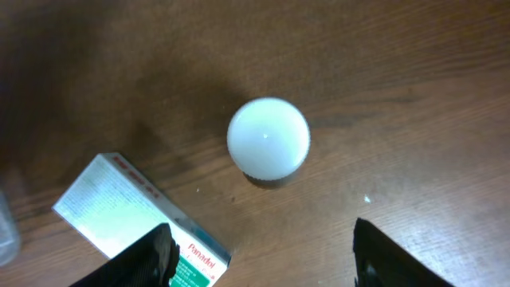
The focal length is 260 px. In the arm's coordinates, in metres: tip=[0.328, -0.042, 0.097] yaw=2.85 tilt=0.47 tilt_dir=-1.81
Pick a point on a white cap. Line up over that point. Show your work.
White cap: at (268, 135)
Where the gripper would land: (256, 193)
Error right in the picture ≈ 0.006 m
Error up in the picture ≈ 0.037 m
Picture right, in the arm's axes = (cos(yaw), sin(yaw)) = (cos(2.85), sin(2.85)) = (-0.958, 0.287)
Picture up, in the arm's axes = (-sin(yaw), cos(yaw)) = (-0.287, -0.958)
Move = error right × picture right + error up × picture up = 0.006 × (-0.958, 0.287) + 0.037 × (-0.287, -0.958) = (-0.016, -0.034) m
New position = tip + move = (0.328, -0.042) + (-0.016, -0.034) = (0.312, -0.076) m
Length of the move = √((-0.016)² + (-0.034)²) = 0.038 m
Already lined up (within 0.02 m)? 0.038 ≥ 0.02, so no
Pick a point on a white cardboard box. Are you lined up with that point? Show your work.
White cardboard box: at (112, 206)
Where the gripper would land: (256, 193)
Error right in the picture ≈ -0.100 m
Error up in the picture ≈ -0.006 m
Picture right, in the arm's axes = (cos(yaw), sin(yaw)) = (cos(2.85), sin(2.85)) = (-0.958, 0.287)
Picture up, in the arm's axes = (-sin(yaw), cos(yaw)) = (-0.287, -0.958)
Move = error right × picture right + error up × picture up = -0.100 × (-0.958, 0.287) + (-0.006) × (-0.287, -0.958) = (0.098, -0.023) m
New position = tip + move = (0.328, -0.042) + (0.098, -0.023) = (0.426, -0.065) m
Length of the move = √(0.098² + (-0.023)²) = 0.101 m
Lined up (within 0.02 m)? 0.101 ≥ 0.02, so no
